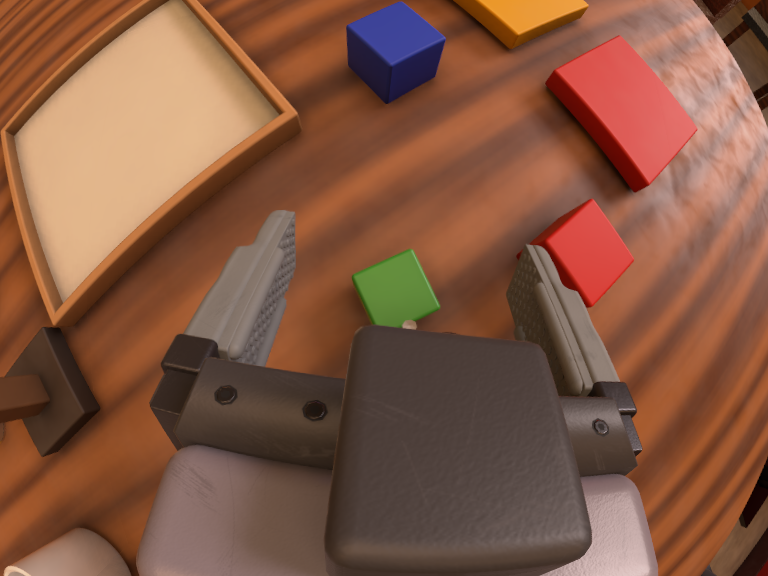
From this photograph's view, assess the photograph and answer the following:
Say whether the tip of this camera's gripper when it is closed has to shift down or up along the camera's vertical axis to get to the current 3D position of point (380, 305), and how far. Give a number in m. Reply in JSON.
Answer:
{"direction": "down", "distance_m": 0.023}

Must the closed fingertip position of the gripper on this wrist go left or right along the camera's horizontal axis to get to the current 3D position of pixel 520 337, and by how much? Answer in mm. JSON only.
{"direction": "right", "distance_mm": 43}

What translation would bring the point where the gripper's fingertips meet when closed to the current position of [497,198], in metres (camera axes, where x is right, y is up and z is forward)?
(0.060, 0.042, 0.066)

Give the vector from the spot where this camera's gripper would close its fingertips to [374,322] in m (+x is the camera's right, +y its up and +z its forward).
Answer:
(-0.015, -0.031, 0.024)

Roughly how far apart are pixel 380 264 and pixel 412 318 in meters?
0.031

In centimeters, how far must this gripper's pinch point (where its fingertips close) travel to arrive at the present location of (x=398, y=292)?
3.1

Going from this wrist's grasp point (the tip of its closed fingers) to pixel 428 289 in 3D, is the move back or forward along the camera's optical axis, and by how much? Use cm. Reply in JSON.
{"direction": "forward", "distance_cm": 2.7}

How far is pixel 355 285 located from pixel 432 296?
0.125 feet

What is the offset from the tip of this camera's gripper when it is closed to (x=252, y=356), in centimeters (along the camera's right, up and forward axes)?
(-5.1, -3.5, -4.6)

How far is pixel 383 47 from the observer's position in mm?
187

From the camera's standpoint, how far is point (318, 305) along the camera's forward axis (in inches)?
8.30

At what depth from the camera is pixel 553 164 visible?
0.229 m

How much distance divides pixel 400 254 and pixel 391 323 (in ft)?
0.112

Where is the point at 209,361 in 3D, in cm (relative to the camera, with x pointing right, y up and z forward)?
(-3.6, -1.5, 7.2)

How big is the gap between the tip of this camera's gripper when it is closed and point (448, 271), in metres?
0.066

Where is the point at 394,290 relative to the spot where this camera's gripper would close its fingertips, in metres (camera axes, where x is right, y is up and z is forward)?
(-0.005, -0.015, 0.026)

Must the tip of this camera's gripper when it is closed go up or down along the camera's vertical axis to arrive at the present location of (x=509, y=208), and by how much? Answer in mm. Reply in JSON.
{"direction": "up", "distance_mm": 35}

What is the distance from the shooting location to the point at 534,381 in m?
0.051

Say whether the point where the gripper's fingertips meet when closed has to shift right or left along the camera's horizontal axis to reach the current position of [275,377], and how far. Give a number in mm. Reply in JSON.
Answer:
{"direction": "left", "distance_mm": 32}

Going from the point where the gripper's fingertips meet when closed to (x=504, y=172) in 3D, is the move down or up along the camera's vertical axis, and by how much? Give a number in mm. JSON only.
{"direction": "up", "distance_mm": 60}
